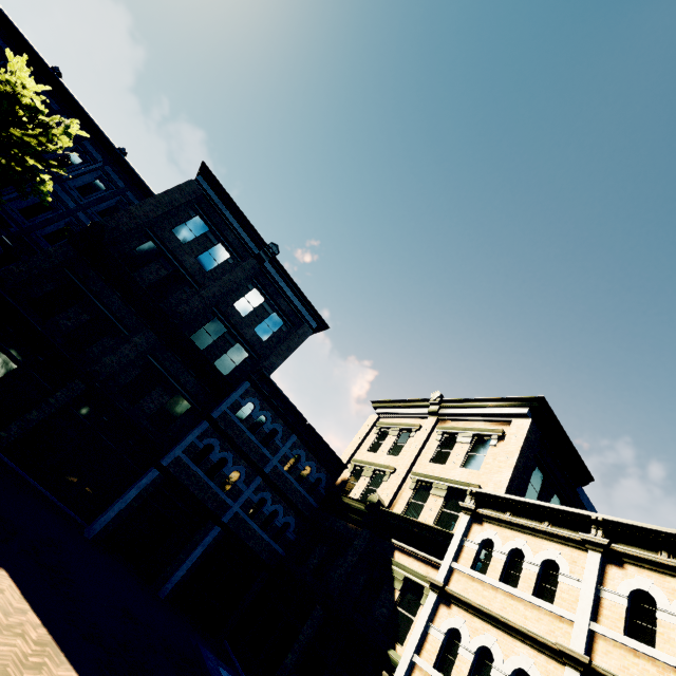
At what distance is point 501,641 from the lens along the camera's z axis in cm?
901

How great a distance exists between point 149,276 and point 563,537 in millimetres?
19556

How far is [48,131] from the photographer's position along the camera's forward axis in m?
12.5

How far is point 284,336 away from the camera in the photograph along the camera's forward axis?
20.5 meters

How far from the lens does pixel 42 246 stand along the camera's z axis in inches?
706

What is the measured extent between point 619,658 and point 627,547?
256cm

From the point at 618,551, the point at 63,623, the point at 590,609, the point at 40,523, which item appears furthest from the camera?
the point at 40,523

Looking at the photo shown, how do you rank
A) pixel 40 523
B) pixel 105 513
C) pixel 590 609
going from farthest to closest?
pixel 105 513 → pixel 40 523 → pixel 590 609

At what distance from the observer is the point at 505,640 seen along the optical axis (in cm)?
897

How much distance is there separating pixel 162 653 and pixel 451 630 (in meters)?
8.70

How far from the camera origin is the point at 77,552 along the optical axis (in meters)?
11.4

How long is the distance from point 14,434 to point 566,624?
19000mm

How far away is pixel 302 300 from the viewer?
21.1m

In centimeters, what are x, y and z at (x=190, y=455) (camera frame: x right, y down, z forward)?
(-693, 554, 1590)

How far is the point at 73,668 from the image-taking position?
6.68 metres

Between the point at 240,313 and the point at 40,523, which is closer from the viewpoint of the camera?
the point at 40,523

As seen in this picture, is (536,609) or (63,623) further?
(536,609)

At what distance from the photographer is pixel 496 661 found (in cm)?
872

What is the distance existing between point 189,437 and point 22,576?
8.02 metres

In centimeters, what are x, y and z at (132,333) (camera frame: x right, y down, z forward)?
(-973, -23, 1602)

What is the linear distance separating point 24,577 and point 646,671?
14.0 m

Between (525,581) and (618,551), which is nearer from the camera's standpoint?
(618,551)

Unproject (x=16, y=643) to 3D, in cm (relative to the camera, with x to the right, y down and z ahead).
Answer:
(-576, 547, 605)
